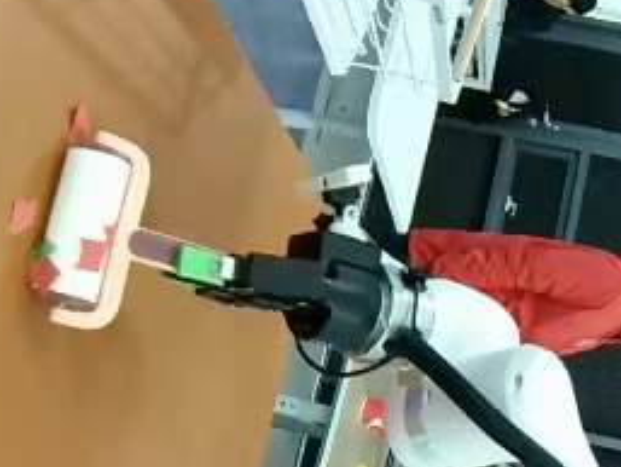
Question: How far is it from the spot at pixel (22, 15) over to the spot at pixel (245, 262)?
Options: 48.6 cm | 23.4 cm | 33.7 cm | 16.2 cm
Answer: 23.4 cm

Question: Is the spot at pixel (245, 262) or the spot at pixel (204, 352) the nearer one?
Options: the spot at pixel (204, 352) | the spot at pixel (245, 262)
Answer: the spot at pixel (245, 262)

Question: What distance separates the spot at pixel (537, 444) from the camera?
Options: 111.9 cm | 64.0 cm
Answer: 64.0 cm

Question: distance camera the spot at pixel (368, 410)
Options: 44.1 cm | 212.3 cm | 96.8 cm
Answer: 212.3 cm

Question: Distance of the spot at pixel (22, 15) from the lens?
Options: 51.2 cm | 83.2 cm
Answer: 51.2 cm

